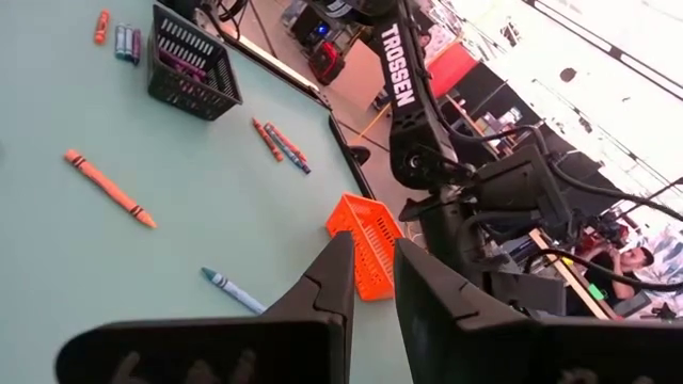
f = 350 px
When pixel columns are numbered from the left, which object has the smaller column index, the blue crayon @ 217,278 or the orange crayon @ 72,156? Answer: The orange crayon.
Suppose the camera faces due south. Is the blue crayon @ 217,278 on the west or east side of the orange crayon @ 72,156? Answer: West.
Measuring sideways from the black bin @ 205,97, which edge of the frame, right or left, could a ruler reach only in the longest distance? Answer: Right.
